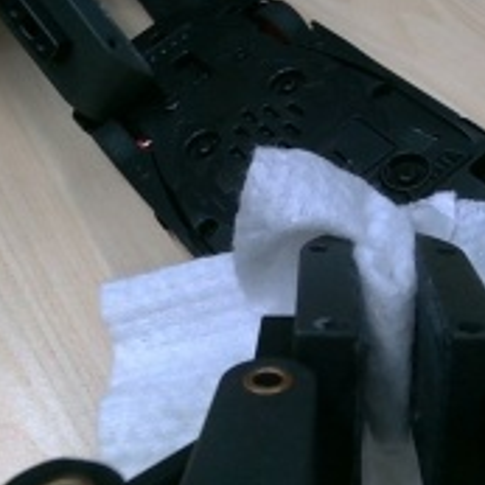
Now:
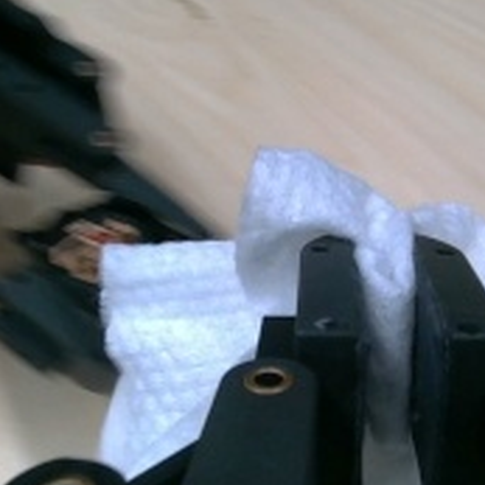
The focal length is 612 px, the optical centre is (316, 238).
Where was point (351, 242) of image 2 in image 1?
moved
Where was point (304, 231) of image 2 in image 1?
moved
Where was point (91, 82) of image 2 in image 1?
moved
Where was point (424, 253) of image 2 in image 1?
on the gripper
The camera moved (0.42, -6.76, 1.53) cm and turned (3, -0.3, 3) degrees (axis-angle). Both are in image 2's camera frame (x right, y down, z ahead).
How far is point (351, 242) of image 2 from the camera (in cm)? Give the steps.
Match in image 1: it moved, so can't triangulate
Estimated depth ≈ 9.8 cm
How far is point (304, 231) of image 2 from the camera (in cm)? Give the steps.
Match in image 1: it moved, so can't triangulate
Estimated depth ≈ 9.9 cm
